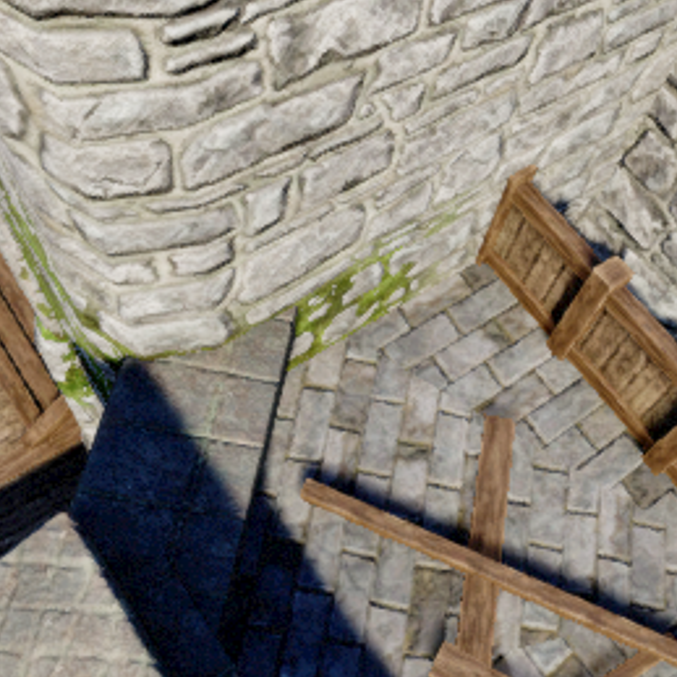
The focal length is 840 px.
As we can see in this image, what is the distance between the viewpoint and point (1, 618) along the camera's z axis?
3975 mm

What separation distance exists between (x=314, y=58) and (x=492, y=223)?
128 inches

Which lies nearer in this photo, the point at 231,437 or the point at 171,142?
the point at 171,142

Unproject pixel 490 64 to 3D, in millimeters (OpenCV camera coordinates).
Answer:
(880, -1567, 4627)

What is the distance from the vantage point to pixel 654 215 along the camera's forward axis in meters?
7.32

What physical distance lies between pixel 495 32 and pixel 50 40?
2.36 meters

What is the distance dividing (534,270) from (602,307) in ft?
2.59

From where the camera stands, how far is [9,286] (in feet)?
34.7

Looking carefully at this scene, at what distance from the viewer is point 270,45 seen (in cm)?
348

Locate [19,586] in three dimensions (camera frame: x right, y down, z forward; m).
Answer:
(-1.40, 1.10, 3.98)

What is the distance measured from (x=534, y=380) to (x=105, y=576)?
3.93m

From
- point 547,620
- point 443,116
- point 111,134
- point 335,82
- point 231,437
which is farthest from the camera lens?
point 547,620

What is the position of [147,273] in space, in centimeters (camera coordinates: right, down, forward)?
(-98, -36, 456)

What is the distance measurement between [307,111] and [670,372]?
332cm

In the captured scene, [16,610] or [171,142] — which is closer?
[171,142]

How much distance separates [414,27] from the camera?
394 centimetres

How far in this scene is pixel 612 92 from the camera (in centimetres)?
600

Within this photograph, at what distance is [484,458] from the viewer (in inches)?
250

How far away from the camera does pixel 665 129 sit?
670 centimetres

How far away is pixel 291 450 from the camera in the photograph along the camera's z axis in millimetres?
6349

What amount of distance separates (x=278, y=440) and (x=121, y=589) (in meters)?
2.13

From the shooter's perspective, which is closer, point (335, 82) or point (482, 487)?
point (335, 82)

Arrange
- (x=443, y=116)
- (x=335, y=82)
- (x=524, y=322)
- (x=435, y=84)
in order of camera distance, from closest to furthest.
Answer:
1. (x=335, y=82)
2. (x=435, y=84)
3. (x=443, y=116)
4. (x=524, y=322)
